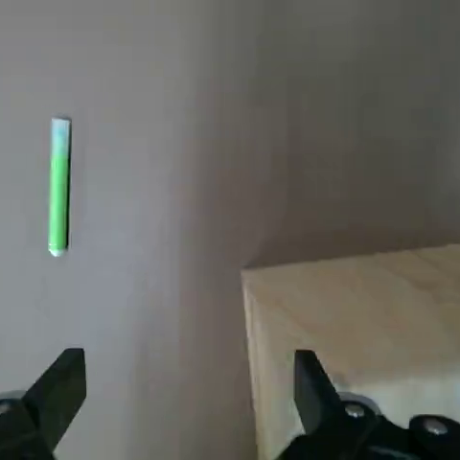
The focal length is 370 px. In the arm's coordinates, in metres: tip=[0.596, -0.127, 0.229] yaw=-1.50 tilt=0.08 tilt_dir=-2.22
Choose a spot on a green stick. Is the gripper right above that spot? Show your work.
Green stick: pixel (61, 126)
Going straight down, the gripper lands at: (193, 244)
Offset right in the picture ≈ -0.123 m
Offset up in the picture ≈ 0.117 m
Picture right, in the arm's axes = (cos(yaw), sin(yaw)) = (cos(-1.50), sin(-1.50)) = (0.071, -0.997)
Picture up, in the arm's axes = (-sin(yaw), cos(yaw)) = (0.997, 0.071)
Move = offset right × picture right + offset up × picture up = -0.123 × (0.071, -0.997) + 0.117 × (0.997, 0.071) = (0.108, 0.131) m
Goal = tip + move = (0.596, -0.127) + (0.108, 0.131) = (0.704, 0.004) m
Length of the move = √(0.108² + 0.131²) = 0.170 m
Lined up (within 0.02 m)? 0.170 ≥ 0.02, so no
